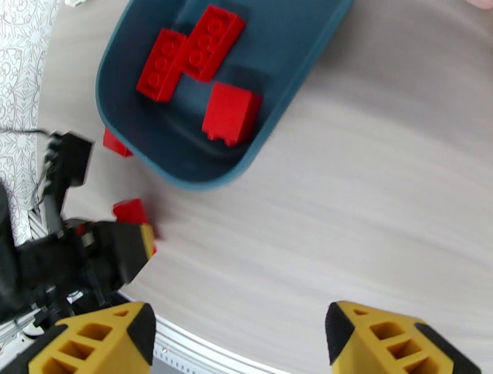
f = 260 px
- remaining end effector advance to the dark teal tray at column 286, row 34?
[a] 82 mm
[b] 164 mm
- [b] 164 mm
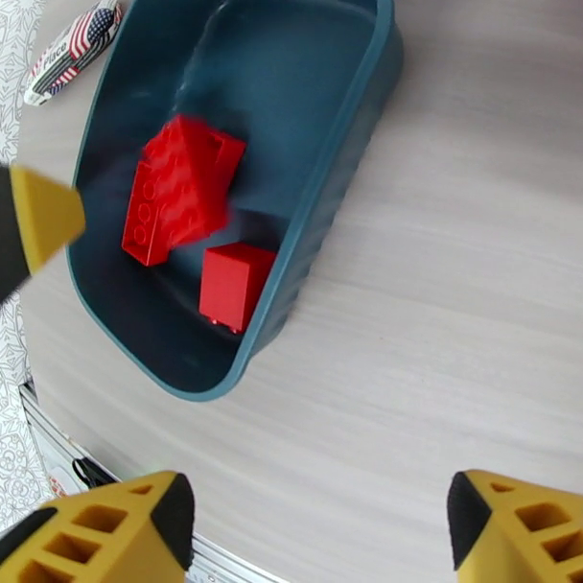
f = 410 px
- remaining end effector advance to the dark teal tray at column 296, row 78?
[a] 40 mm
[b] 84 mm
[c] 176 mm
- [c] 176 mm
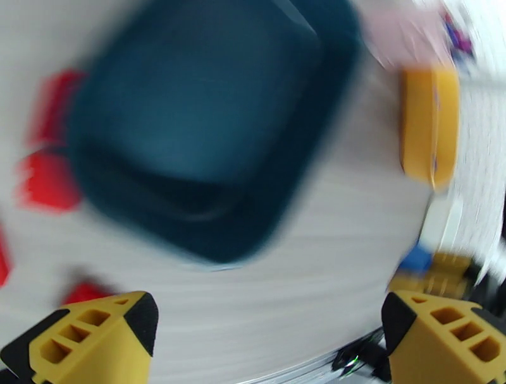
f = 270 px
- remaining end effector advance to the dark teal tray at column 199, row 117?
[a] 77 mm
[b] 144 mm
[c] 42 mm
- [b] 144 mm
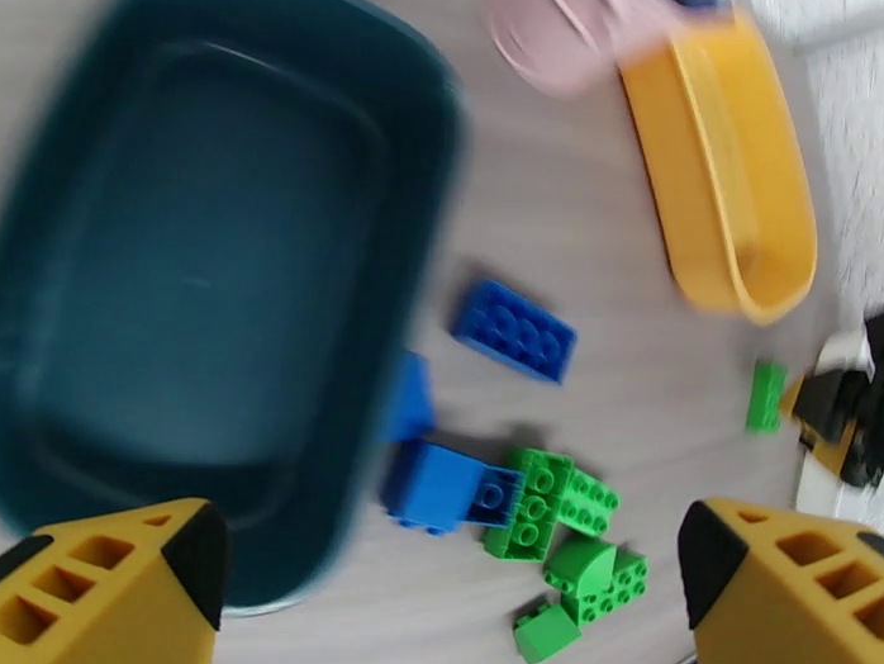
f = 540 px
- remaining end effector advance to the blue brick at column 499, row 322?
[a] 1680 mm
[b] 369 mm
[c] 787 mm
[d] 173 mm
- [d] 173 mm
